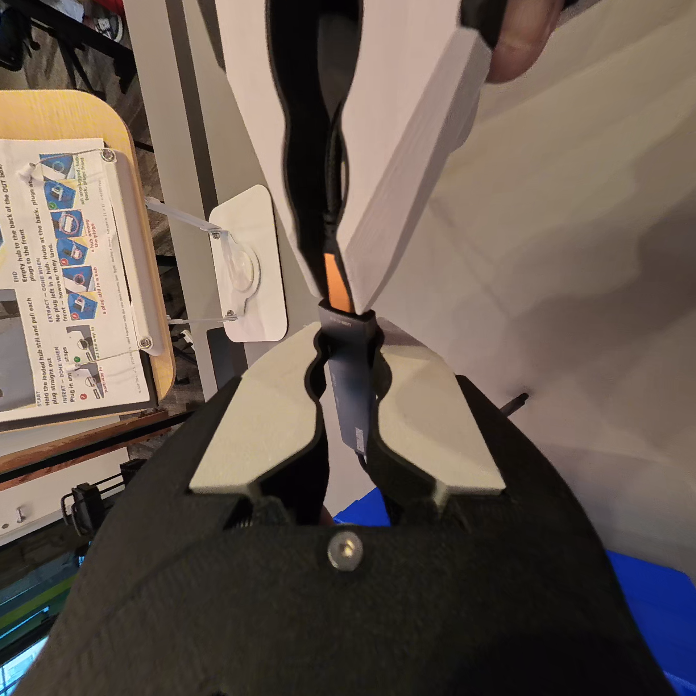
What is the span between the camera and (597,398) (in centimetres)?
23.4

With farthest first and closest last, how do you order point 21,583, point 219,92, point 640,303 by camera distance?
point 21,583 > point 219,92 > point 640,303

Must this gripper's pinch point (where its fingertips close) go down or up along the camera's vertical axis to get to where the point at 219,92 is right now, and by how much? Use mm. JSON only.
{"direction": "up", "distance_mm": 376}

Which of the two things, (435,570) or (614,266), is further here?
(614,266)

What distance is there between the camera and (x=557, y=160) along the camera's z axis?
224 millimetres

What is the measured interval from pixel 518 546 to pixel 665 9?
32.4cm

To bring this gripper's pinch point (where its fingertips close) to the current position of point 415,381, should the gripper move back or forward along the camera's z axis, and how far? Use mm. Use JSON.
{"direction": "back", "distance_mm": 52}

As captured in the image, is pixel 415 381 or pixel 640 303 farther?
pixel 640 303

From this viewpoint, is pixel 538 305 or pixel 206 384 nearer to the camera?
pixel 538 305

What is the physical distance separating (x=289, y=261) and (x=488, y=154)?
0.861ft

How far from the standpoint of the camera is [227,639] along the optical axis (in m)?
0.04

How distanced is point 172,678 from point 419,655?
32mm

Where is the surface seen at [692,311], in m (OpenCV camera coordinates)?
(0.231, -0.025, 0.196)

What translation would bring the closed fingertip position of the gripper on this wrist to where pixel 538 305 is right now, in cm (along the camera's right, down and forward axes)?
(16.1, -2.5, 10.4)

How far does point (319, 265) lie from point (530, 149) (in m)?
0.24

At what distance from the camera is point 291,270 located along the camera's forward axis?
0.41m

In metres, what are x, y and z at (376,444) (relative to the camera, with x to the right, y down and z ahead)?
(0.007, 0.024, 0.072)

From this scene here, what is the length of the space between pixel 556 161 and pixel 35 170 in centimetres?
48.5

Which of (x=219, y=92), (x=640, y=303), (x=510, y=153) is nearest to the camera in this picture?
(x=640, y=303)

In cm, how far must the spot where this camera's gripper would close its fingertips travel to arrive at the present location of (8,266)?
38.9

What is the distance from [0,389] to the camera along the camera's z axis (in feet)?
1.00

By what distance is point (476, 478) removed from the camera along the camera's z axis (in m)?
0.06

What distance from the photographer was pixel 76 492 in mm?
1821

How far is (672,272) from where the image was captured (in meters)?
0.20

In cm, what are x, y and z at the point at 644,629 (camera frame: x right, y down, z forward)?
(17.9, 17.0, 17.7)

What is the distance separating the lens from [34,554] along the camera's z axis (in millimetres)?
3482
